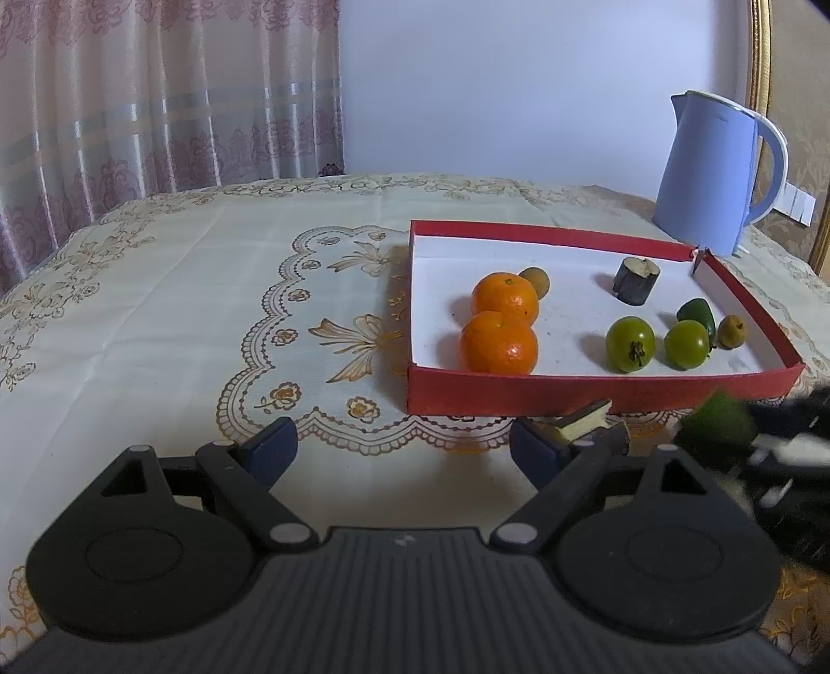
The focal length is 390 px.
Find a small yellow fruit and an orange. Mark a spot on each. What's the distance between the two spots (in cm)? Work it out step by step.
Small yellow fruit: at (733, 326), depth ≈ 22.9 cm
Orange: at (497, 342), depth ≈ 19.2 cm
Difference in the image plane ≈ 21.8 cm
Depth difference = 22.9 - 19.2 = 3.7 cm
Total distance = sqrt(difference in the image plane^2 + depth difference^2) = sqrt(21.8^2 + 3.7^2) = 22.1 cm
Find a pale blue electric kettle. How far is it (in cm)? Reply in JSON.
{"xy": [704, 207], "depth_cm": 39.7}
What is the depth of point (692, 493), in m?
0.065
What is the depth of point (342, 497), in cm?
15.4
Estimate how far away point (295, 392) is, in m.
0.205
